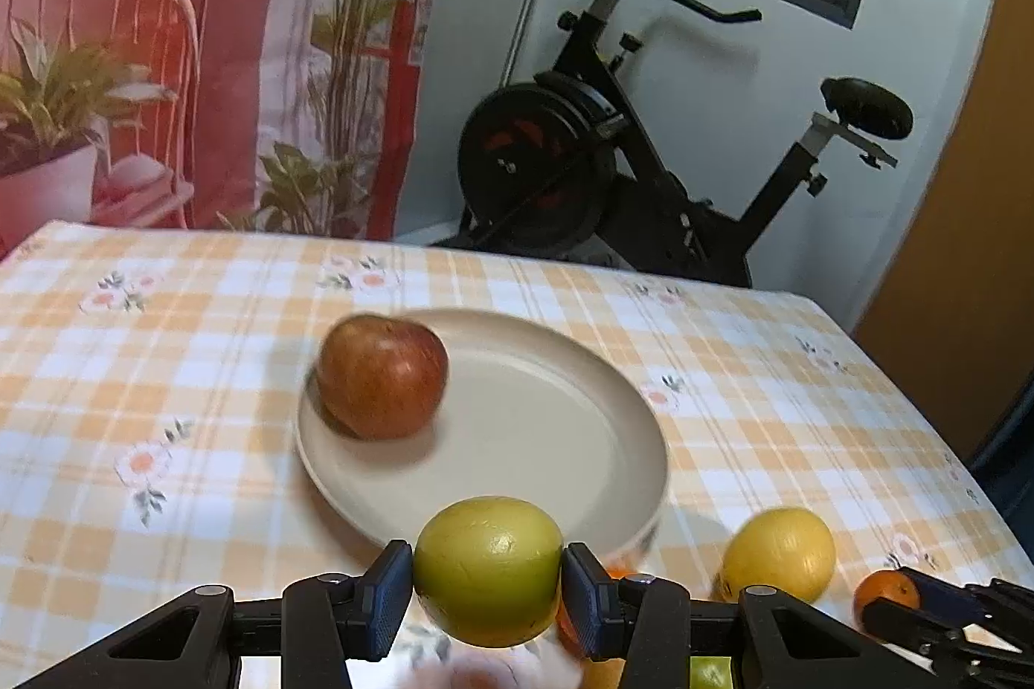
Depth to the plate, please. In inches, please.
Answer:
Around 12.5 inches
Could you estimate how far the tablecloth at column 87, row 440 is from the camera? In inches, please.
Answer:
Around 9.8 inches
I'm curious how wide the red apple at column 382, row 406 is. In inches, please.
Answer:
Around 2.6 inches
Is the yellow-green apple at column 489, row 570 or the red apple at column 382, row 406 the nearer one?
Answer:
The yellow-green apple
